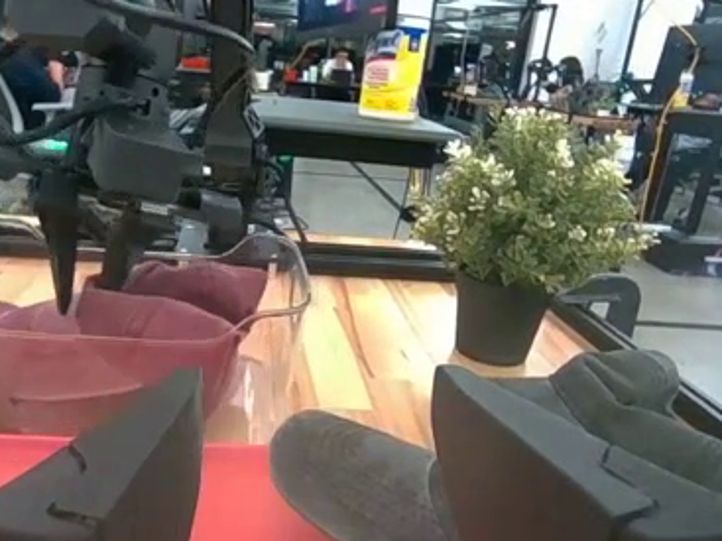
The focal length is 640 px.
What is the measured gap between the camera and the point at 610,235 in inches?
20.49

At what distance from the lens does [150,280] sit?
0.429 meters

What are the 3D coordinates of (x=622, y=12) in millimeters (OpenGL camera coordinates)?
(1913, 1914, -5081)

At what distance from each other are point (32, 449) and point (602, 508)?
290 millimetres

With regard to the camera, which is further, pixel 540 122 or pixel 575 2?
pixel 575 2

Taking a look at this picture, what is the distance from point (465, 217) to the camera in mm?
519

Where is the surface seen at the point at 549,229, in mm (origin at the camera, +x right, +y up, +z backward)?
(139, 31, -506)

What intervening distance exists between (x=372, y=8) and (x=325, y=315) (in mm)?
662

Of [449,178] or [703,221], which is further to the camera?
[703,221]

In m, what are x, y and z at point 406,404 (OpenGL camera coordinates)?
(0.033, -0.104, -0.504)

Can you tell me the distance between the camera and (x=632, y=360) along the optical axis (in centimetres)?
50.4

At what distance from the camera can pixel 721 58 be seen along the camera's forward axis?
191.17 inches

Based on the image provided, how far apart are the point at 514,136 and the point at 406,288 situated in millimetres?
276

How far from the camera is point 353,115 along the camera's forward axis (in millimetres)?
1198

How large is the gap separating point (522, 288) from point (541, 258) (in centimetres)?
4.0

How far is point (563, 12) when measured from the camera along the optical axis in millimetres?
5172

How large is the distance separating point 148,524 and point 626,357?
19.34 inches

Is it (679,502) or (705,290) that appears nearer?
(679,502)

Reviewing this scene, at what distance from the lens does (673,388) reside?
1.692 ft

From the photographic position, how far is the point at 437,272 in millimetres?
804

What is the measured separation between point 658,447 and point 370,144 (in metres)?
0.768

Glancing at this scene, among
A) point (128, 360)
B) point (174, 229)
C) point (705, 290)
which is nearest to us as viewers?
point (128, 360)

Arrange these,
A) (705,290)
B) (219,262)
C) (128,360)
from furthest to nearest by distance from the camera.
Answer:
1. (705,290)
2. (219,262)
3. (128,360)
